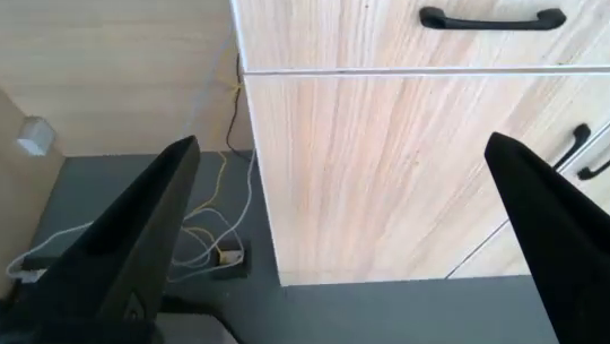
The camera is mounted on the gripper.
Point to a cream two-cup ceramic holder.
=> This photo doesn't show any cream two-cup ceramic holder.
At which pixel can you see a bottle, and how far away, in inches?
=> No bottle in view, so I can't say.
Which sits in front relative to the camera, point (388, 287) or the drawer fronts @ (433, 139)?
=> The drawer fronts @ (433, 139)
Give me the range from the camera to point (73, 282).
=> 2.9 inches
